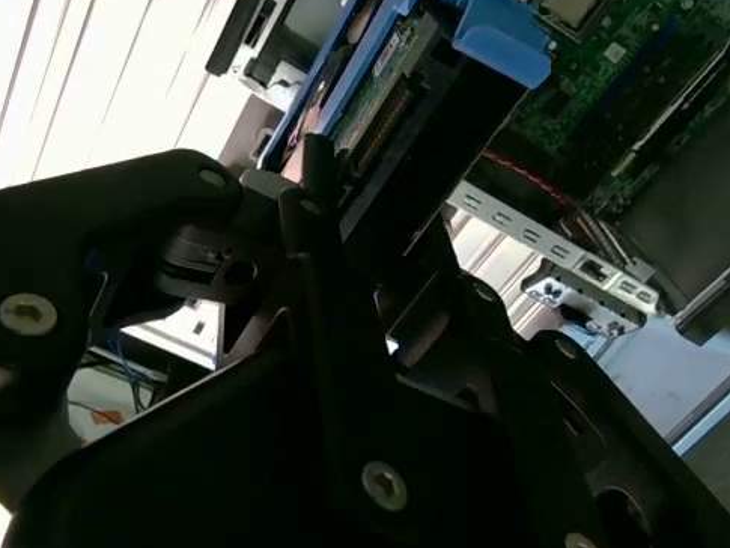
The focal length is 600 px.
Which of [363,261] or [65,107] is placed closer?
[363,261]

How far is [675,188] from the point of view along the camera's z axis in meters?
0.483

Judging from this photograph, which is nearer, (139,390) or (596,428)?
(596,428)

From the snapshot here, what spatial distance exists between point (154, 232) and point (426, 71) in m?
0.065

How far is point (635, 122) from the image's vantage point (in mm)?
424

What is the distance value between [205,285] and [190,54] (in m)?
0.409

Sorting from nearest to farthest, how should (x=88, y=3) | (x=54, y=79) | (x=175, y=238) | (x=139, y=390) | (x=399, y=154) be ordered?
(x=175, y=238), (x=399, y=154), (x=88, y=3), (x=54, y=79), (x=139, y=390)

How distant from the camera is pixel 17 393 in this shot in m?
0.064

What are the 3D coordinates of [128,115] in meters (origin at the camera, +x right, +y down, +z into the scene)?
(-0.201, -0.135, 0.485)

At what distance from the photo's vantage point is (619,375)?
62.0 cm

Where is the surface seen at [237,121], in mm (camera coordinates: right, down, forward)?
(-107, -128, 484)

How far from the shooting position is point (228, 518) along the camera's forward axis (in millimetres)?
63

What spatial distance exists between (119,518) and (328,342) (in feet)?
0.117

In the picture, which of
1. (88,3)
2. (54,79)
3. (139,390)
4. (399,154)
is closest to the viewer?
(399,154)

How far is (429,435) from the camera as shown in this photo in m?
0.086

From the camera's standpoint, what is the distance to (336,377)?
7.9 centimetres

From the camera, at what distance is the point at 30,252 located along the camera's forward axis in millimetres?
74

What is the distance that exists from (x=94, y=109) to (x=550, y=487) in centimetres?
50.2

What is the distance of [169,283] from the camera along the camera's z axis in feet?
0.340

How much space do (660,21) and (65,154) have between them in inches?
19.37

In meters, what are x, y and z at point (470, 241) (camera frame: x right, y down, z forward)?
(0.097, -0.031, 0.561)

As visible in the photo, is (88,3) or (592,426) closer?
(592,426)
